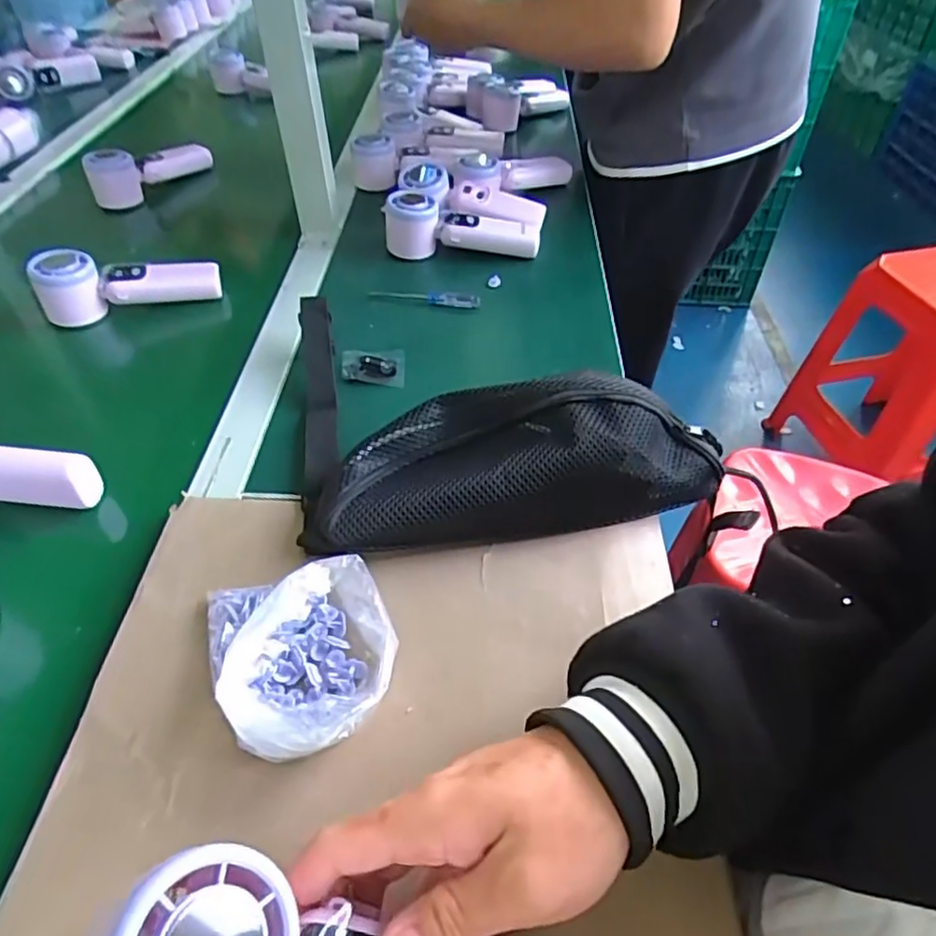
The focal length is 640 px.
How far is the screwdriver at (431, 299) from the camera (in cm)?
65.0
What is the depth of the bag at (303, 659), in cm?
35.9
